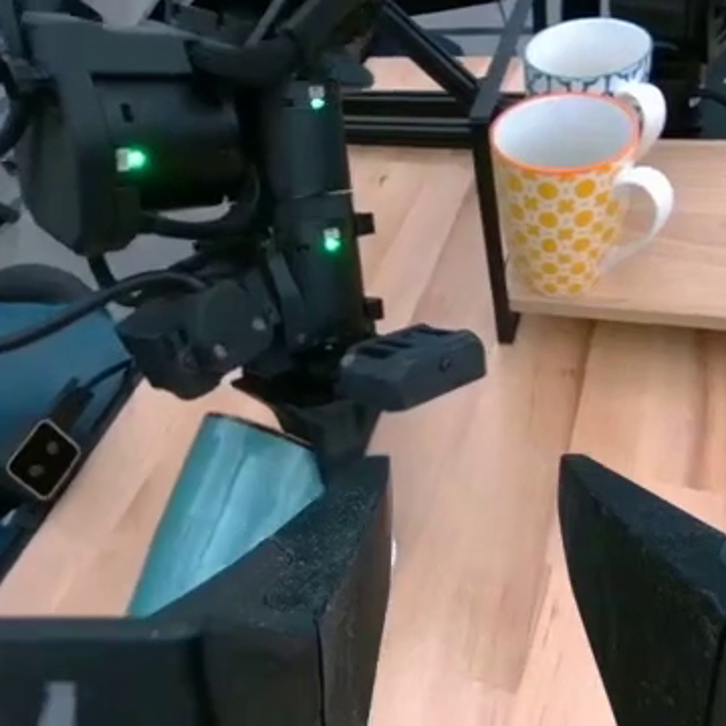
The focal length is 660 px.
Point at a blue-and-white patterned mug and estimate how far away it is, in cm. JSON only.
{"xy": [589, 57], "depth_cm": 42.7}
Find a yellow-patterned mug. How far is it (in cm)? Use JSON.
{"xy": [567, 134], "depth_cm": 39.7}
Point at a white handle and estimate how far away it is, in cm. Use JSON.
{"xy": [638, 91], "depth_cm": 41.0}
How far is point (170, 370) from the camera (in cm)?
25.6
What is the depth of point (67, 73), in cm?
21.3
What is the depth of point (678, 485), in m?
0.392
